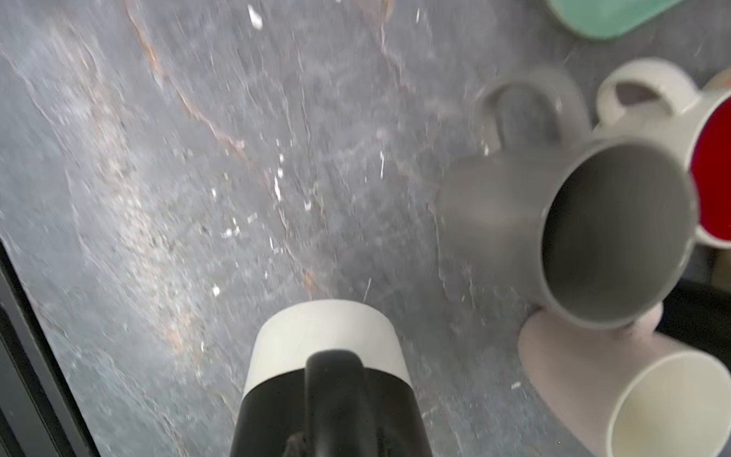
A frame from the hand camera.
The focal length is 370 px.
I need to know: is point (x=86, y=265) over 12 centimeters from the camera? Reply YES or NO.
YES
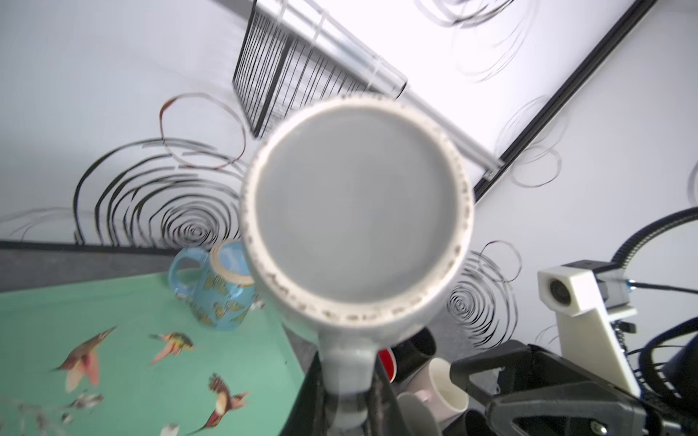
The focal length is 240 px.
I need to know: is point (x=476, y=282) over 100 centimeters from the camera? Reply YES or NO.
NO
